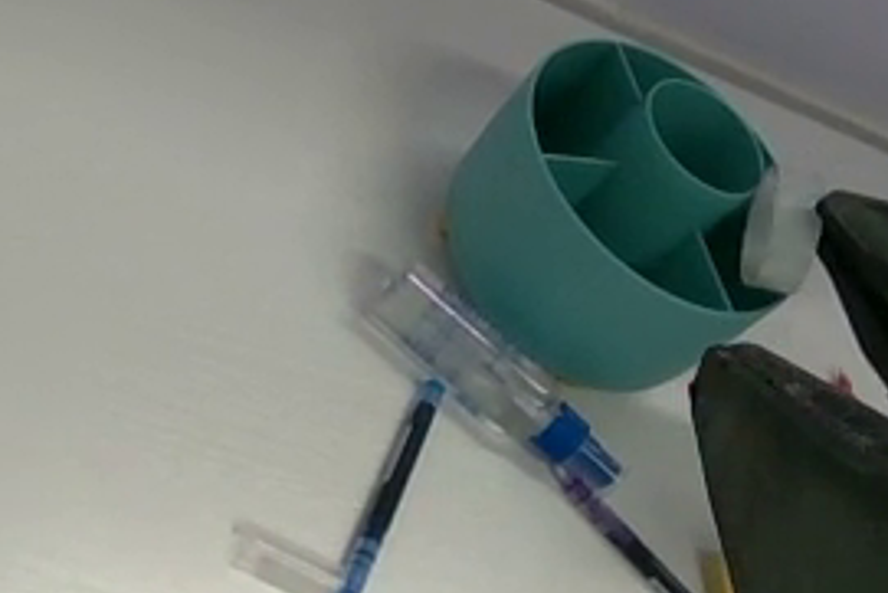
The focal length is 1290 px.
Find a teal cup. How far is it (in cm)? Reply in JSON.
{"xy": [604, 191], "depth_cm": 55.3}
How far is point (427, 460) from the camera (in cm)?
53.0
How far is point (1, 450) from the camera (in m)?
0.446
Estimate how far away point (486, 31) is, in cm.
71.2
